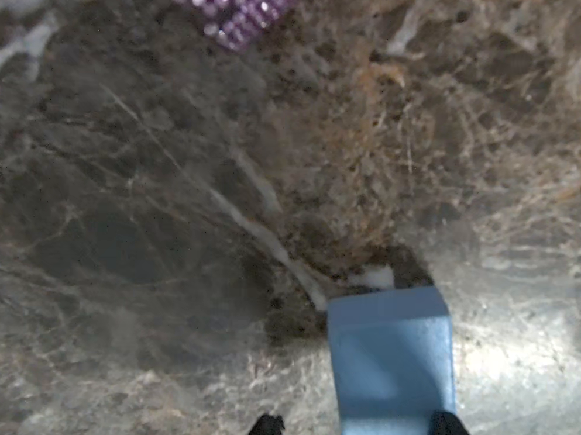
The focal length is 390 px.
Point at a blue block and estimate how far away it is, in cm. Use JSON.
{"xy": [388, 330], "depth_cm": 9.0}
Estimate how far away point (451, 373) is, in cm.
9.3
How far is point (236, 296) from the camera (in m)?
0.103
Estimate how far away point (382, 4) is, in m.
0.087
